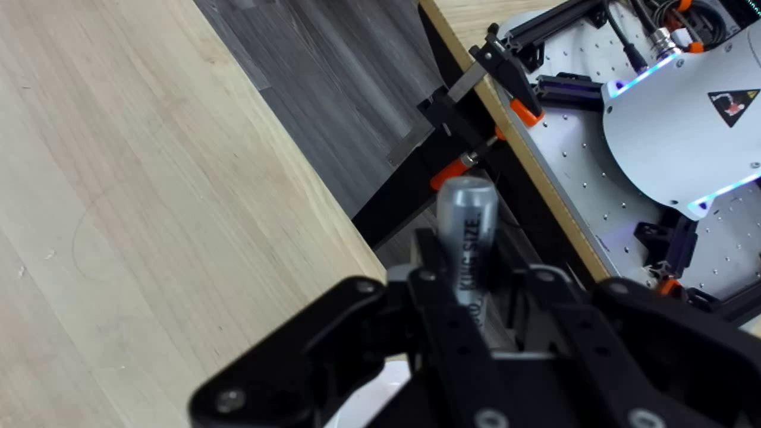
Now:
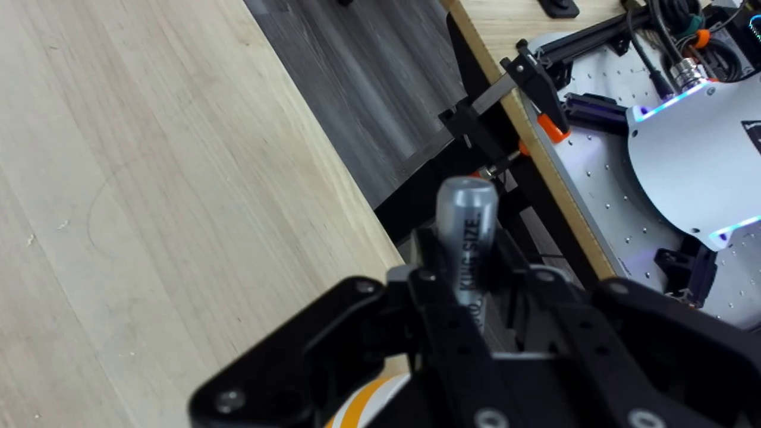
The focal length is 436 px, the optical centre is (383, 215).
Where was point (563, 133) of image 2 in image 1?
[536, 116]
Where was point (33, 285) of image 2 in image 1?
[27, 312]
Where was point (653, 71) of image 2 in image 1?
[626, 44]
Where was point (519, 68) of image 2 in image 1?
[488, 55]
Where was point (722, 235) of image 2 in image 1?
[701, 204]
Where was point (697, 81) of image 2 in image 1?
[671, 51]
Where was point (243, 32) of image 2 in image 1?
[208, 51]
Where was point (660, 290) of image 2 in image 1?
[639, 263]
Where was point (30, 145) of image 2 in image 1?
[13, 183]
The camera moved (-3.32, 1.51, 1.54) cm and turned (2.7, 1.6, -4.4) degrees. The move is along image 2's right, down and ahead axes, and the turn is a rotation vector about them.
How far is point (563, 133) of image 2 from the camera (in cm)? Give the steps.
In image 1: (536, 116)
Lens distortion: small
With the camera's turn undone = (536, 116) rotated by (-2.7, -1.6, 4.4) degrees = (527, 149)
Parallax in x = 527 − 563 = -36 px
Pixels from centre = 527 − 383 = 144 px
Depth = (focal length × move right − pixels from centre × move ahead) ÷ parallax = (436 × (-3.32) − 144 × 1.54) ÷ (-36) = (-1447.52 − 221.76) ÷ (-36) = -1669.28 ÷ (-36) = 46.4 cm
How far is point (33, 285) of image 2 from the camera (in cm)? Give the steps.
In image 1: (27, 312)
Lens distortion: small
With the camera's turn undone = (27, 312) rotated by (-2.7, -1.6, 4.4) degrees = (-5, 307)
Parallax in x = -5 − 33 = -38 px
Pixels from centre = -5 − 383 = -388 px
Depth = (focal length × move right − pixels from centre × move ahead) ÷ parallax = (436 × (-3.32) − (-388) × 1.54) ÷ (-38) = (-1447.52 − (-597.52)) ÷ (-38) = -850 ÷ (-38) = 22.4 cm
